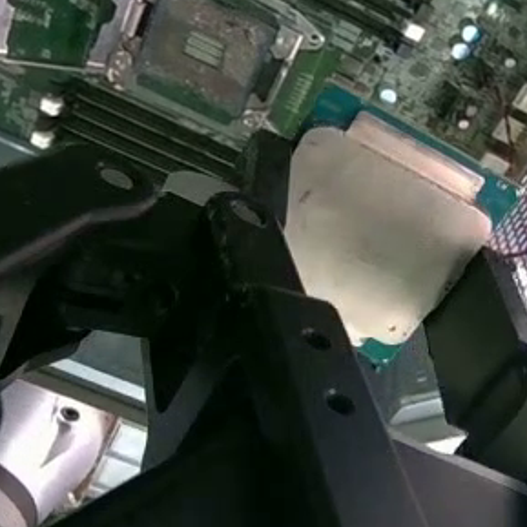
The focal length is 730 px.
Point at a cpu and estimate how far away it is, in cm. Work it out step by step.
Position in the image: (372, 236)
Edge pixels: (293, 151), (452, 282)
Size in pixels = √((452 - 293)² + (282 - 151)²) = 206 px
Physical size ≈ 4.4 cm
Depth = focal length · physical size / size in pixels = 730 · 4.4 / 206 = 15.6 cm
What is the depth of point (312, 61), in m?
0.362
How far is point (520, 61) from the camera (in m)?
0.354
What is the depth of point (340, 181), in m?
0.143
